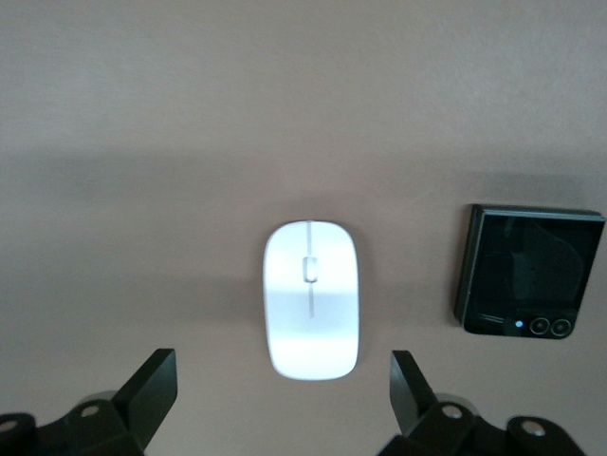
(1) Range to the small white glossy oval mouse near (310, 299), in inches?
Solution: About 8.8 in
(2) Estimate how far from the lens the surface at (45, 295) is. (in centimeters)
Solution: About 25.5 cm
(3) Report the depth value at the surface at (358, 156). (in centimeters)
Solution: About 22.2 cm
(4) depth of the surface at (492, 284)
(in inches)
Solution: About 8.8 in
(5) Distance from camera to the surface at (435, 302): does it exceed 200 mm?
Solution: Yes
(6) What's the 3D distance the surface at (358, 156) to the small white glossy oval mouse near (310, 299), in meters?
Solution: About 0.091 m
